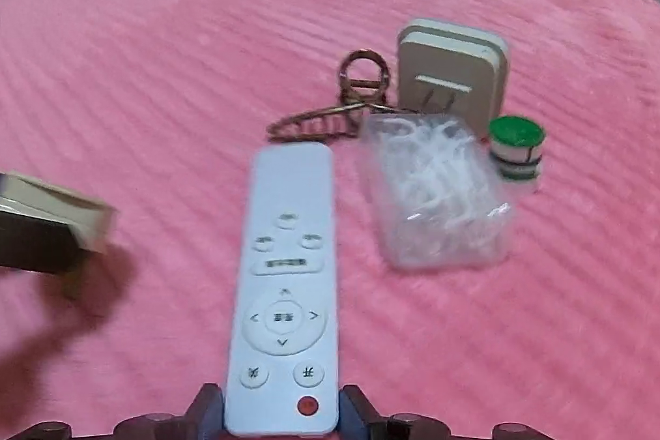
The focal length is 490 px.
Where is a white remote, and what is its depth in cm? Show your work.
Position in the image: (283, 289)
Edge pixels: (236, 290), (337, 290)
Apparent span = 337 - 236 = 101 px
True span ~ 3.7 cm
Depth = focal length * true span / apparent span = 490 * 3.7 / 101 = 18.0 cm
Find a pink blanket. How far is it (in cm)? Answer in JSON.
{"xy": [86, 58], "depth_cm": 35.2}
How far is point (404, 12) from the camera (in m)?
0.356
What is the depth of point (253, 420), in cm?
14.6
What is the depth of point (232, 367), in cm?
15.7
